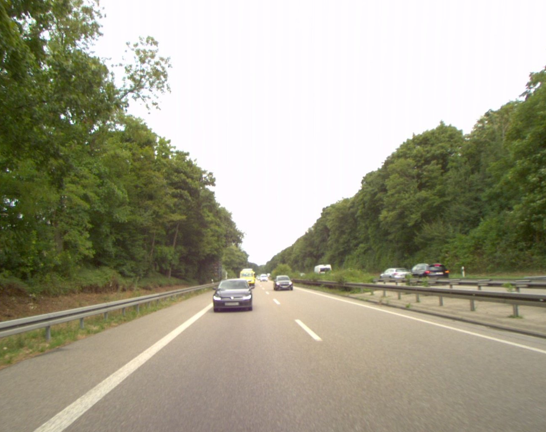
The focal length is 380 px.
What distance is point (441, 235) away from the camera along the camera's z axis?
160 ft

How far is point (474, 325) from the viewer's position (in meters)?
10.6

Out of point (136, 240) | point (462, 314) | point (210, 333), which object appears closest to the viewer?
point (210, 333)

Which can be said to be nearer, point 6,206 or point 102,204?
point 6,206

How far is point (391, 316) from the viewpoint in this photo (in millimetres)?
13320

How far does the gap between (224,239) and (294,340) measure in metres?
53.7

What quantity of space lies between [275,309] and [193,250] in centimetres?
3320

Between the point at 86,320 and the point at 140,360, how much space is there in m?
4.63

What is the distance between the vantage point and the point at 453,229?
4813cm

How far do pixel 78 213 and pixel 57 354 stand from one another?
1482 centimetres

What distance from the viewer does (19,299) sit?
14.1m

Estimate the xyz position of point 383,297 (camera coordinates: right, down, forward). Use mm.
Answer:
(5737, 4373, 20148)

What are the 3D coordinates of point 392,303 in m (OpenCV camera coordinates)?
(5.35, 4.05, 17.44)

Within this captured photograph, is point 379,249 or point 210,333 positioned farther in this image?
point 379,249

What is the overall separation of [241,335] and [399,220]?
5117 centimetres

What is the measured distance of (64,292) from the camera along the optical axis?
56.4 ft

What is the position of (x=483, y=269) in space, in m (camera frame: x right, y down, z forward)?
(21.02, 5.67, 40.03)

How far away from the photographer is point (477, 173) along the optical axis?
49299 millimetres

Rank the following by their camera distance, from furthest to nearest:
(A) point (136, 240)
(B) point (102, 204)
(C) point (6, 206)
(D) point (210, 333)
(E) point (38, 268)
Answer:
(A) point (136, 240)
(B) point (102, 204)
(E) point (38, 268)
(C) point (6, 206)
(D) point (210, 333)

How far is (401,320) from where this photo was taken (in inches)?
480

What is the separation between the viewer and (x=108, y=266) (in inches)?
1105

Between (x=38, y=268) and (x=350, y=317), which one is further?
(x=38, y=268)

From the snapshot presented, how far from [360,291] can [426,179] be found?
117 ft
